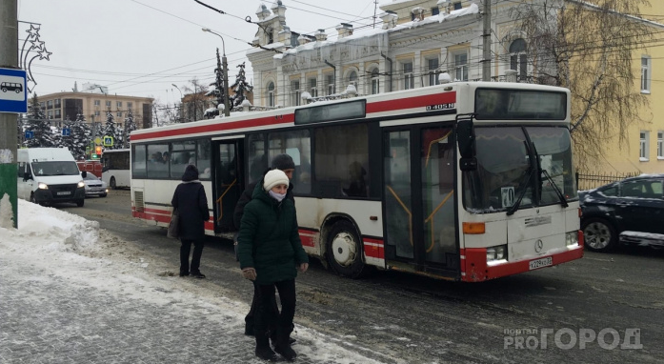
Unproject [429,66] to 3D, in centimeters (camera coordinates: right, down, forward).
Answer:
(586, -698, 3541)

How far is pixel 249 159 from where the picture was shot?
38.0 feet

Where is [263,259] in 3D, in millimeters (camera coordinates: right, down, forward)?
(-612, 693, 5235)

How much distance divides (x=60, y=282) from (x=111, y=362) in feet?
12.3

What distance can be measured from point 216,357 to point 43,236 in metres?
7.71

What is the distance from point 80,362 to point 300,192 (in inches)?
220

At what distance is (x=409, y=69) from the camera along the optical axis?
36.6 metres

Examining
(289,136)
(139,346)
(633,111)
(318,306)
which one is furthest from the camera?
(633,111)

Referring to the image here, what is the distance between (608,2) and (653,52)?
1292cm

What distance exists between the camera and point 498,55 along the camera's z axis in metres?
29.6

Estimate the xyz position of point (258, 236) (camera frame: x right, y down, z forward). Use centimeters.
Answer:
(-65, 49, 523)

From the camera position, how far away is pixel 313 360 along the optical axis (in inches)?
207

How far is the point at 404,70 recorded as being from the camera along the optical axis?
36784mm

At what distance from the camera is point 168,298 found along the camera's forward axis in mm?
7498

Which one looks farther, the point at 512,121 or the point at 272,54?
the point at 272,54

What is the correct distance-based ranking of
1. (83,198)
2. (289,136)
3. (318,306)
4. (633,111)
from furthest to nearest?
(633,111) → (83,198) → (289,136) → (318,306)

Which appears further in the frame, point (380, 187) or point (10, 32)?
point (10, 32)

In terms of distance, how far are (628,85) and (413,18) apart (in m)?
18.3

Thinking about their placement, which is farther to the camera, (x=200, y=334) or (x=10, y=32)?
(x=10, y=32)

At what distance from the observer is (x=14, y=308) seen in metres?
6.89

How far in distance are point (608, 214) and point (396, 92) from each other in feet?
20.3

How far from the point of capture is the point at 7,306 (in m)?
6.97

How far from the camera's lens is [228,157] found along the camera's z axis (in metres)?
12.6
